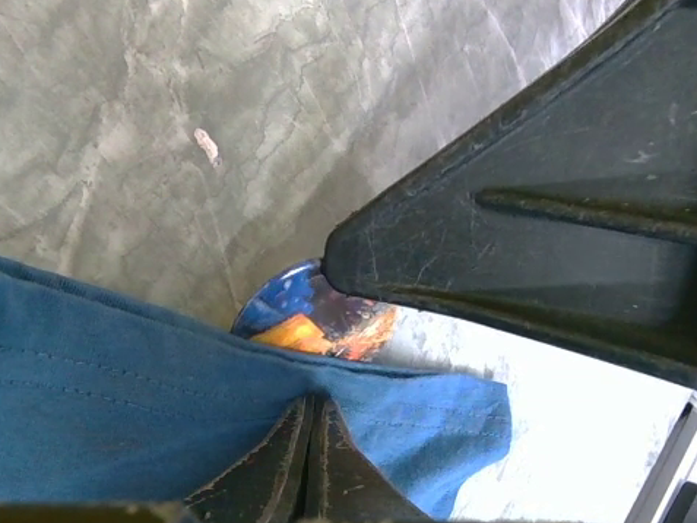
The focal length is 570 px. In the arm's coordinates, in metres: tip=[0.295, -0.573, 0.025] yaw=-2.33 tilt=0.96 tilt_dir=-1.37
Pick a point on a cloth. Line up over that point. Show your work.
Cloth: at (29, 384)
Going straight down, the gripper lands at: (303, 404)
Gap right in the picture: about -0.067 m
Gap up in the picture: about 0.015 m
Picture right, in the arm's axes = (cos(yaw), sin(yaw)) = (cos(-2.33), sin(-2.33)) = (-0.688, -0.725)
Picture up, in the arm's axes = (-sin(yaw), cos(yaw)) = (0.725, -0.688)
Move = gap right * picture right + gap up * picture up = -0.067 * (-0.688, -0.725) + 0.015 * (0.725, -0.688) = (0.057, 0.038) m
New position = tip + move = (0.295, -0.573) + (0.057, 0.038) = (0.352, -0.535) m
Distance to move = sqrt(0.057^2 + 0.038^2) = 0.069 m
Already lined up (within 0.02 m)? 0.069 >= 0.02, so no
